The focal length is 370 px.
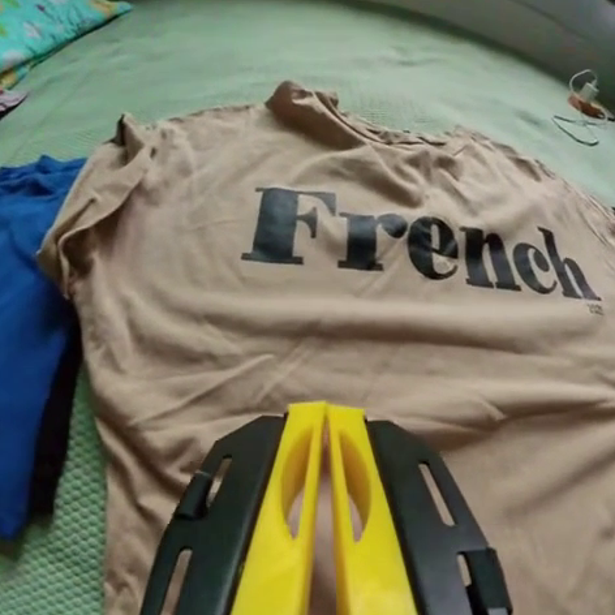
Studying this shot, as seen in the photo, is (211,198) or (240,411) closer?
(240,411)

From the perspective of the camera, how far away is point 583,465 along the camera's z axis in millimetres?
231

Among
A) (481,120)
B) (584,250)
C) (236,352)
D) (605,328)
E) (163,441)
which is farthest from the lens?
(481,120)

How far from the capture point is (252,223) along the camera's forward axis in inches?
12.04

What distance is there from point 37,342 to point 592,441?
44.5cm

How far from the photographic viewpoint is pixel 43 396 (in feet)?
0.645

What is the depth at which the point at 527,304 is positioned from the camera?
1.036ft

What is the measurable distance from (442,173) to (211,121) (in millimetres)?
254

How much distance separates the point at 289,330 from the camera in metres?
0.257

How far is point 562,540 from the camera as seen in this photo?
0.641 feet

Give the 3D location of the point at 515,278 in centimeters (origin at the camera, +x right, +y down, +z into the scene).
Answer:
(20.3, -4.0, 33.3)

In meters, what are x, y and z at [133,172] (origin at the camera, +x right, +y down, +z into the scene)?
(-0.130, -0.109, 0.263)

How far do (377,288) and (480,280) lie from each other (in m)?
0.109

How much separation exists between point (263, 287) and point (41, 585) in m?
0.262

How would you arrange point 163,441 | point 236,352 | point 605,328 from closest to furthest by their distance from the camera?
point 163,441, point 236,352, point 605,328

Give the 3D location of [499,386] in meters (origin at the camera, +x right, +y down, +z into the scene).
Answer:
(0.151, 0.054, 0.257)

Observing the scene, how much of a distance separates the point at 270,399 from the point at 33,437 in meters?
0.158

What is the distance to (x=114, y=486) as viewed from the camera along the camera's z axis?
0.616 ft

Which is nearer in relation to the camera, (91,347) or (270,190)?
(91,347)

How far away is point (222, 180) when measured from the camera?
0.334 meters

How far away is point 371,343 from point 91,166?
0.282 m

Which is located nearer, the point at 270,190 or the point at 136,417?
the point at 136,417

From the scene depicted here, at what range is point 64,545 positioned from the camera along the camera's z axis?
16.8 centimetres
